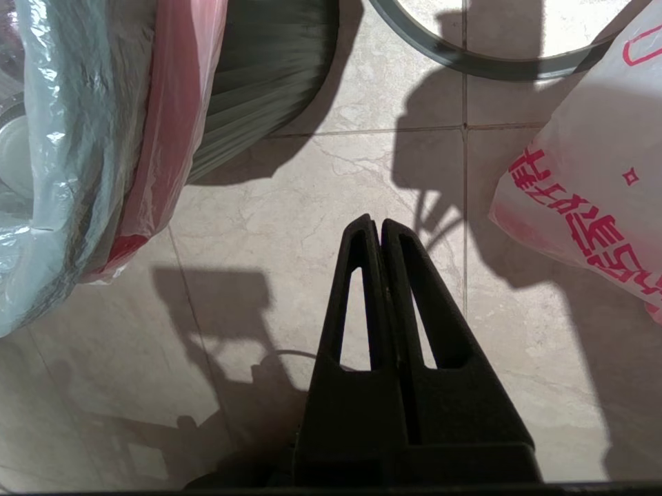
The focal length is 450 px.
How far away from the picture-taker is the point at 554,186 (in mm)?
267

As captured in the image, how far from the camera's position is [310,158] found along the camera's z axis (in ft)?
1.298

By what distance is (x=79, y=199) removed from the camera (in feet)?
0.430

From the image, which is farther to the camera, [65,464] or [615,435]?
[65,464]

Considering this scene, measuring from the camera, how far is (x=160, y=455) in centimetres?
68.7

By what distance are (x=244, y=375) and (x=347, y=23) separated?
40.3 centimetres

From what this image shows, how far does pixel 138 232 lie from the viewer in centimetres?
18.6

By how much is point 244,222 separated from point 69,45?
33.6 cm

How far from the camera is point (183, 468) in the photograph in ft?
2.233

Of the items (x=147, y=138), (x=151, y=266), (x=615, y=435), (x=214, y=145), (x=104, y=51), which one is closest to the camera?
(x=104, y=51)

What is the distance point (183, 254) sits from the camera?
1.605ft

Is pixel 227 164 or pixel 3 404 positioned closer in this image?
pixel 227 164

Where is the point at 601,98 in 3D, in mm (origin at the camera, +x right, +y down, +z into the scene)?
(147, -82, 234)

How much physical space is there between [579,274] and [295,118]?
27.2 centimetres

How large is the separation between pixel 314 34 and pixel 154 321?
1.332ft

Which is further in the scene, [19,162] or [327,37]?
[327,37]

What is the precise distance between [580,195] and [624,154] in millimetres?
36

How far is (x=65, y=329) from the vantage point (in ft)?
2.059

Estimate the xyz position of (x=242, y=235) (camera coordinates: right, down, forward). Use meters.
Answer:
(-0.089, -0.012, 0.452)

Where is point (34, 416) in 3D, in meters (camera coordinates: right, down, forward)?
(-0.507, 0.288, 0.767)

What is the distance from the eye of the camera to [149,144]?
15.8 centimetres

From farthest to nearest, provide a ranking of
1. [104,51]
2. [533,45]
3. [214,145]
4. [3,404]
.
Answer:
[3,404], [533,45], [214,145], [104,51]

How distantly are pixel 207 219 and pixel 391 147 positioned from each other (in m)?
0.206
